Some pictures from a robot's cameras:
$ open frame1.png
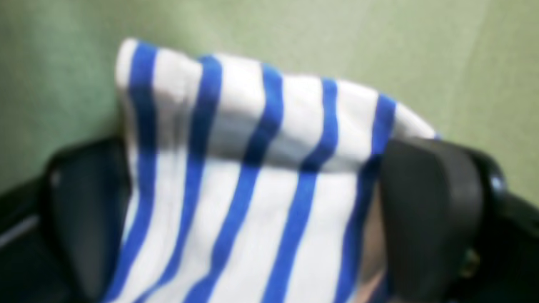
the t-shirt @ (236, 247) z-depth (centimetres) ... 9.7
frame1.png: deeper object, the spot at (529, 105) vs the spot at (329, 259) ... spot at (529, 105)
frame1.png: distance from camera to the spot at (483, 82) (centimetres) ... 15.3
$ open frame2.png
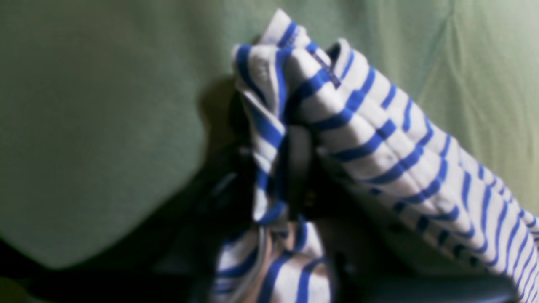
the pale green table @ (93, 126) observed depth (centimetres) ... 8.9
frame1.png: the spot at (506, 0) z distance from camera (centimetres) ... 16.6
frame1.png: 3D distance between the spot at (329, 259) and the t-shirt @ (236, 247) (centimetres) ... 2.5
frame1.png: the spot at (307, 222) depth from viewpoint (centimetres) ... 10.3
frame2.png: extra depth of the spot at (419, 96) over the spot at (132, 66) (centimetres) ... 4.8
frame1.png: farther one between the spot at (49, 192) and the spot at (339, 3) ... spot at (339, 3)
